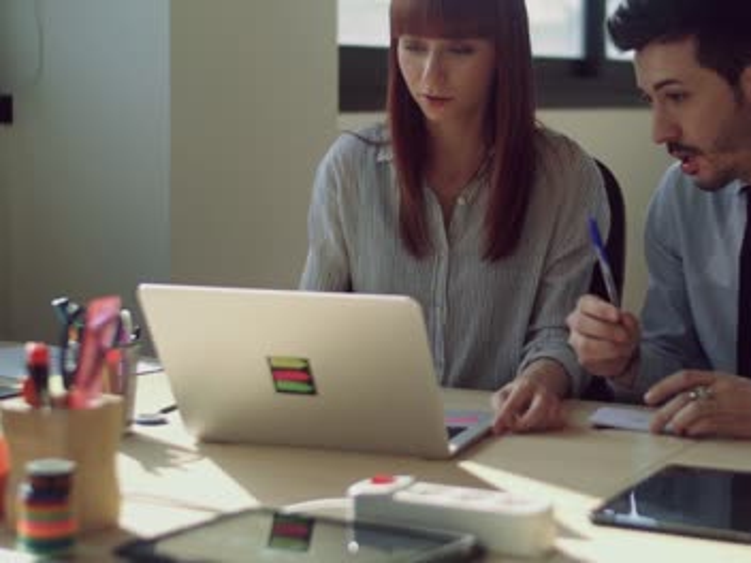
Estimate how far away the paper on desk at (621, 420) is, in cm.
235.3
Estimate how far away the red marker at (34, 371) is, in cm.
183.1
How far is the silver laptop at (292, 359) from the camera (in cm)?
215.3
